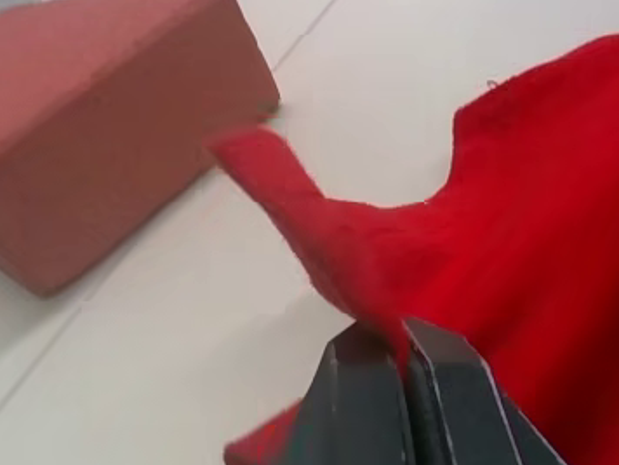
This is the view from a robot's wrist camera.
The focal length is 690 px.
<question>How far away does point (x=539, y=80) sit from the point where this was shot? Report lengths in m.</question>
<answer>0.184</answer>
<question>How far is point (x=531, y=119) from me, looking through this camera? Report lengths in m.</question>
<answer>0.177</answer>
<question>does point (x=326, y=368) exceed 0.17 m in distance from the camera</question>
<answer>no</answer>
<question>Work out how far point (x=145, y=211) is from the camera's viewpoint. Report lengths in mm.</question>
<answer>275</answer>
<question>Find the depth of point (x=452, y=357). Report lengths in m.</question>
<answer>0.074</answer>
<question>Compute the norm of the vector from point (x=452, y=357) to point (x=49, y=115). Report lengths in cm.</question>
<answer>21.0</answer>
